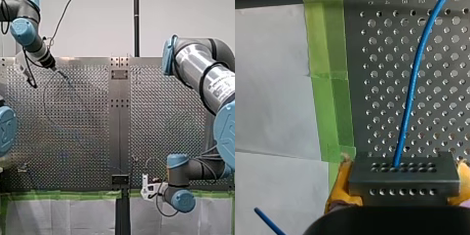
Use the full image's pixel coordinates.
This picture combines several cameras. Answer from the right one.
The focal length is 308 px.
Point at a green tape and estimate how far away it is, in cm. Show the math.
Position in the image: (333, 92)
Edge pixels: (313, 94), (348, 91)
Size in pixels = √((348 − 313)² + (94 − 91)²) = 35 px
True size ≈ 4.8 cm
Depth = focal length × true size / size in pixels = 308 × 4.8 / 35 = 42.2 cm
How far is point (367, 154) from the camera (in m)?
0.426
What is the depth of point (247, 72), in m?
0.420
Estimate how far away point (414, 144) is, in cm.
41.2
